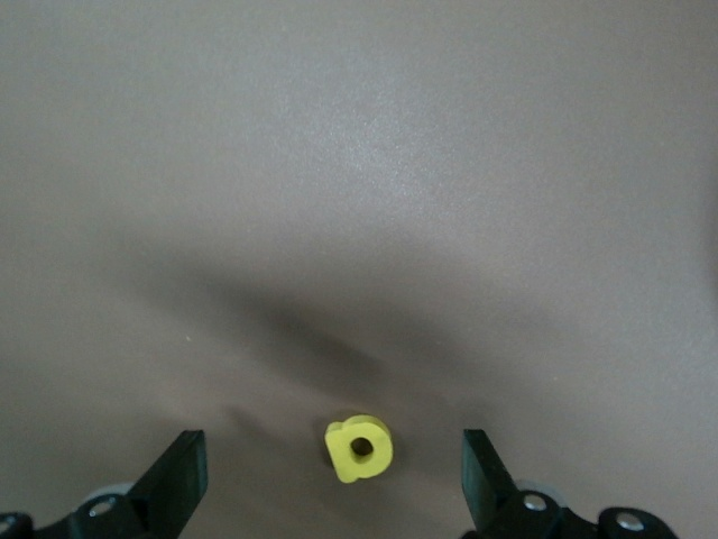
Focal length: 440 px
* **pixel <373, 17> distance to camera:** 16.3 cm
* **pixel <424, 460> distance to camera:** 18.6 cm
* **distance from pixel <399, 279> to pixel <373, 49>:** 8.9 cm
* **pixel <373, 49> camera range:** 16.5 cm
